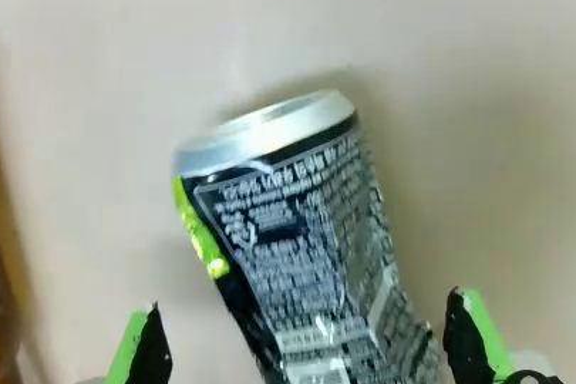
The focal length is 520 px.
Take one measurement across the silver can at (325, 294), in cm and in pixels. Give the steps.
Physical size ≈ 4.5 cm
Endpoints: (239, 325), (397, 269)
Apparent size = √((397 - 239)² + (325 - 269)²) = 168 px
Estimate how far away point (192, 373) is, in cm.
19.4
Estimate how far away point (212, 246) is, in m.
0.13
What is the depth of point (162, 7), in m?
0.15
